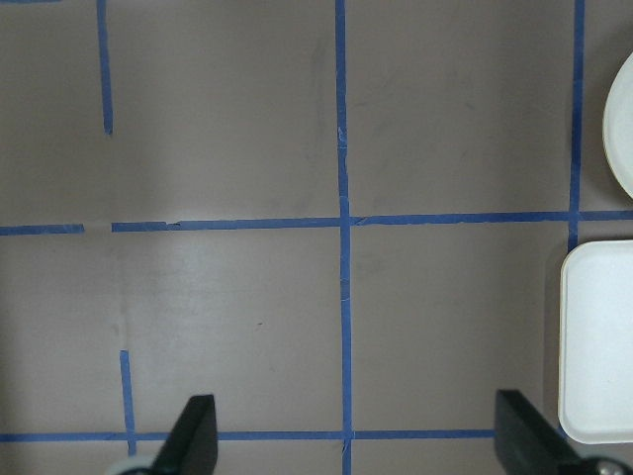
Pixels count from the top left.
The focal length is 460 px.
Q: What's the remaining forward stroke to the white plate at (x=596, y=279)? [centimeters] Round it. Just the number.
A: 32
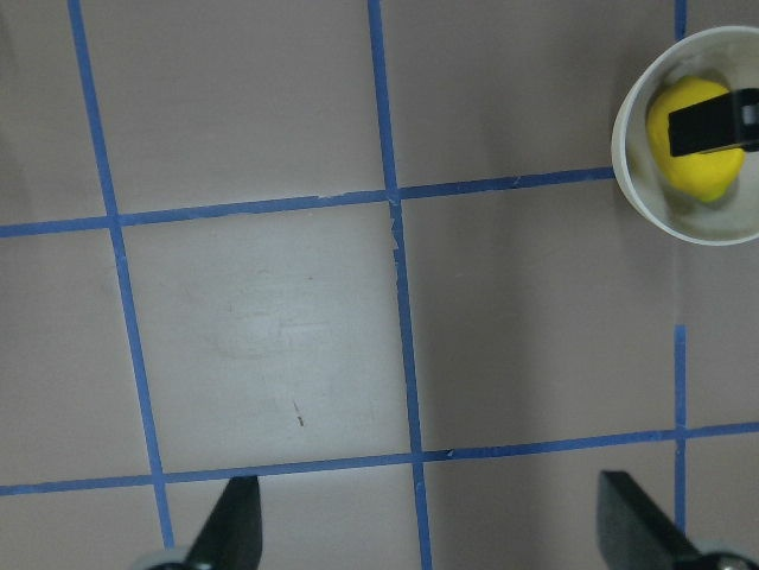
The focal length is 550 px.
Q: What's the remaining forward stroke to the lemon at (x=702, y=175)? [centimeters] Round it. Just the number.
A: 27
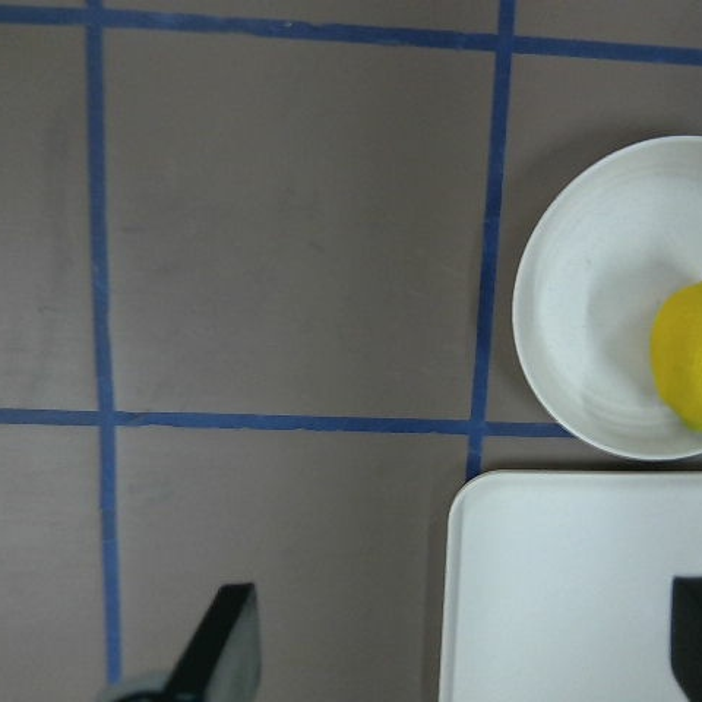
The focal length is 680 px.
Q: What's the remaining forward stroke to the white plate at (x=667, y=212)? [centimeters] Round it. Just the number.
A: 28
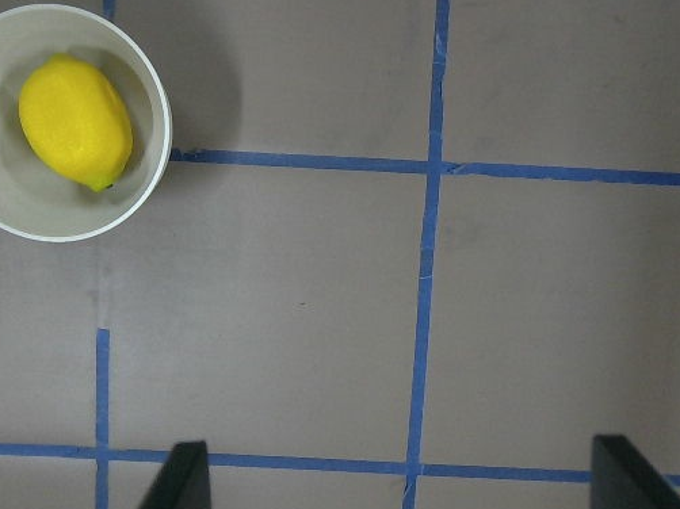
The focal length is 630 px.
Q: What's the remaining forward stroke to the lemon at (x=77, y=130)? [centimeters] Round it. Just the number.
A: 27
